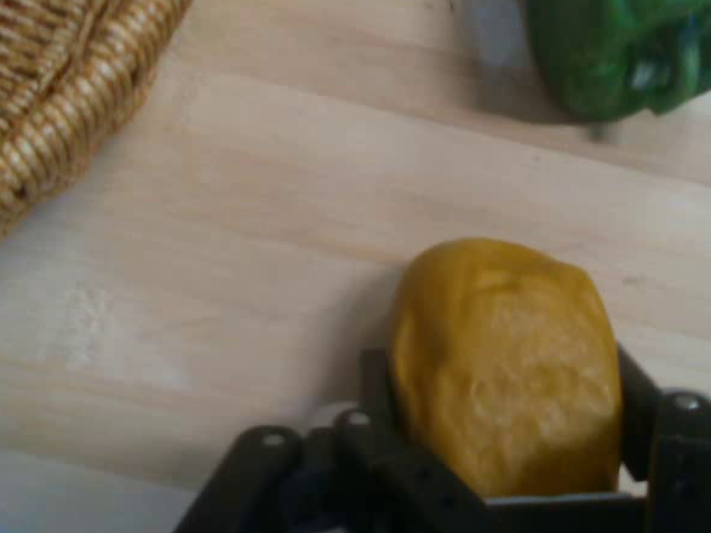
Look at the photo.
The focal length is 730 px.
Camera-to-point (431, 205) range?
It's 229 mm away.
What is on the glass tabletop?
The tabletop isn't glass; it looks like light wood, with a woven basket and a green pepper-like object on it.
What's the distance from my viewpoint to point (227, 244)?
I'd estimate 221 mm.
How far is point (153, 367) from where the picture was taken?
Around 213 mm.
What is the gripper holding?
A rounded, mustard-yellow object
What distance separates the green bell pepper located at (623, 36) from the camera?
197 mm, roughly.
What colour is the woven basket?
The woven basket is golden tan.
